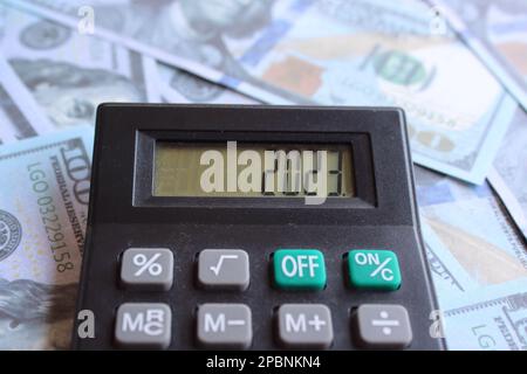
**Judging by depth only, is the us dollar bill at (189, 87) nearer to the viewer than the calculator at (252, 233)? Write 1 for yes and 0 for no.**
0

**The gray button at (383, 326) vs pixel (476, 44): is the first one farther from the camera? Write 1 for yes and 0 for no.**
0

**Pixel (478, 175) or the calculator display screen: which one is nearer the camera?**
The calculator display screen.

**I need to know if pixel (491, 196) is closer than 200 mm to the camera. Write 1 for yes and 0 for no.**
0

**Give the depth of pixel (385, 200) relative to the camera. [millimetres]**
~245 mm.

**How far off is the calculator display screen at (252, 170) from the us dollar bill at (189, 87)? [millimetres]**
~66 mm.

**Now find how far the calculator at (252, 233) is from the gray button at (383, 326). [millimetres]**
~38 mm.

